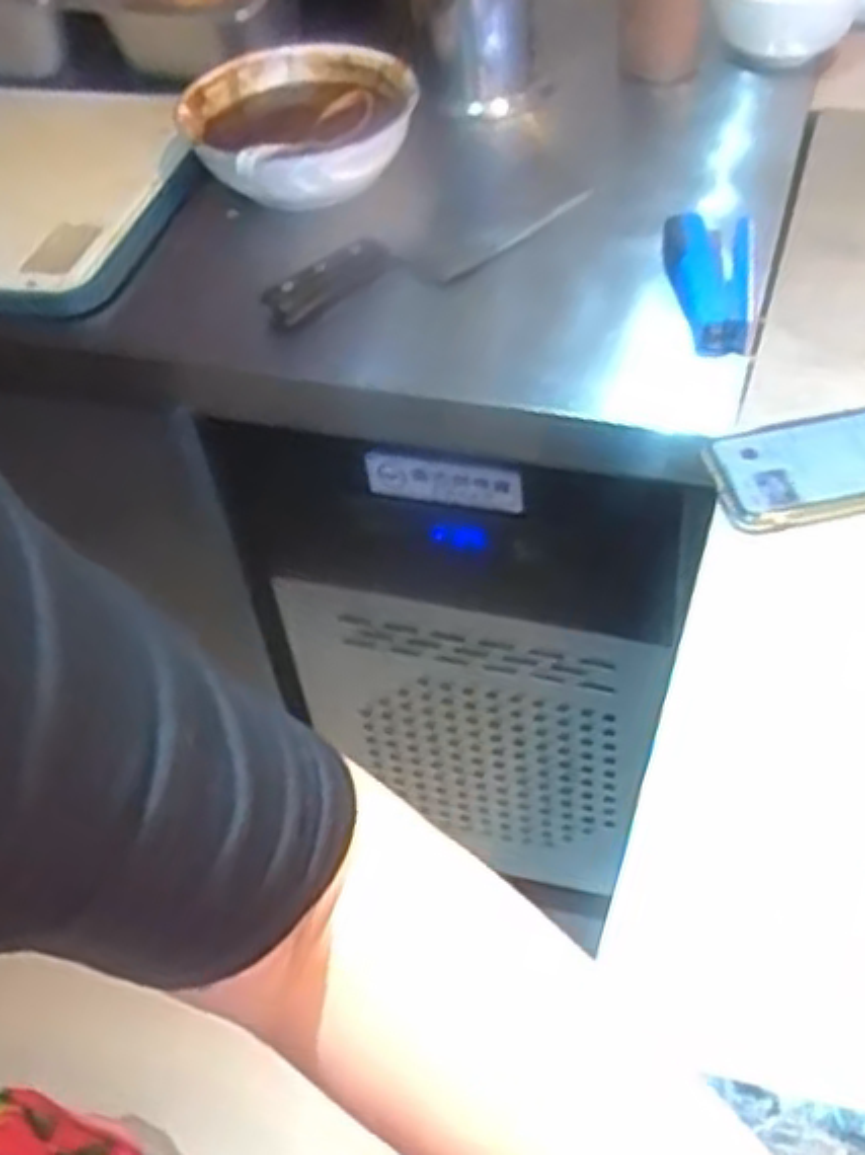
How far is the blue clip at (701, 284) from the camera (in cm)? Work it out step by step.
Edges: (700, 213), (700, 356)
True size: about 9.6 cm
Size in the image = 356 - 213 = 143 px
Focal length: about 1240 px
Depth = focal length * true size / size in the image = 1240 * 9.6 / 143 = 83.2 cm
